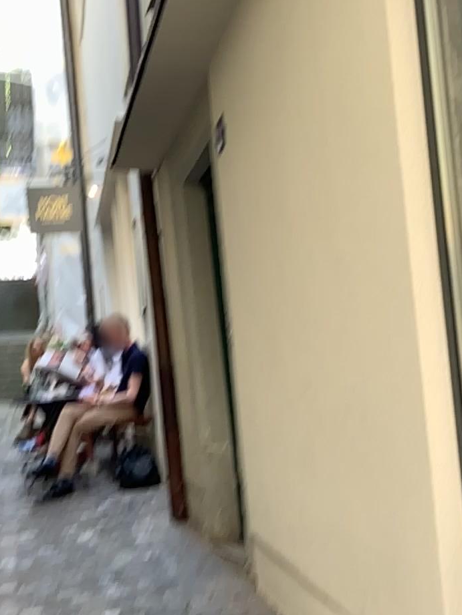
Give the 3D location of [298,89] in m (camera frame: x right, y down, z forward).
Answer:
(0.22, -0.71, 3.52)

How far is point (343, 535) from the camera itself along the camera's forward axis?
11.0 ft

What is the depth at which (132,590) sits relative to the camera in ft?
16.3

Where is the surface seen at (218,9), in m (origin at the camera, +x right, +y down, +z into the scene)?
(-0.05, -1.22, 4.43)

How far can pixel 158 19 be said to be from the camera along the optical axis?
14.7 ft

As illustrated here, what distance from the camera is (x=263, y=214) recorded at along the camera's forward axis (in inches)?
162

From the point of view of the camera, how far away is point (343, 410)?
10.6 ft

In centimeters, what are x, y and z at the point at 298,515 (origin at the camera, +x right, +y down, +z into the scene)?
(24, 76, 387)

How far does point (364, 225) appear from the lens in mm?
2928

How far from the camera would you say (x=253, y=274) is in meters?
4.33

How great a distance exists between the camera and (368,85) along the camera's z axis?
2.86m

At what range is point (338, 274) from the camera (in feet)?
10.5
